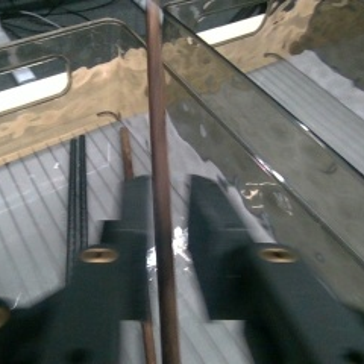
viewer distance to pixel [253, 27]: 294 millimeters.
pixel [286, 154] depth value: 183 millimeters.
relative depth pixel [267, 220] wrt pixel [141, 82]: -47 millimeters.
